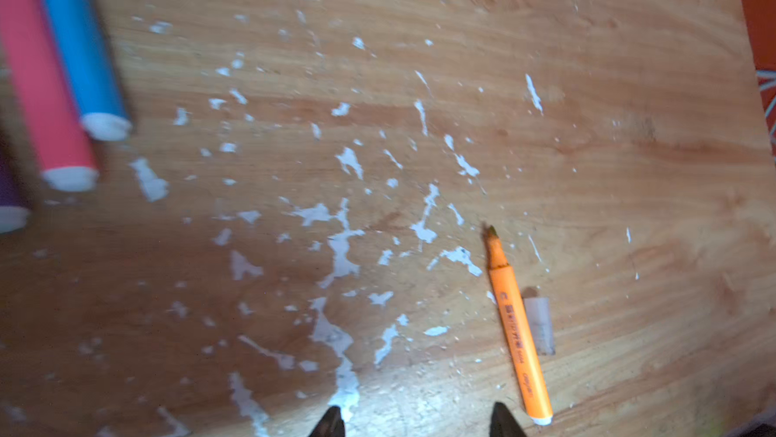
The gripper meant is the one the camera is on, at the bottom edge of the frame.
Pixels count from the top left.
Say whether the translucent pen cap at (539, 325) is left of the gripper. No
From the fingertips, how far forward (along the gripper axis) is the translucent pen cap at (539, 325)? 0.095 m forward.
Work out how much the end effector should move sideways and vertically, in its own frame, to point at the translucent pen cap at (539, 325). 0.089 m right, 0.042 m down.
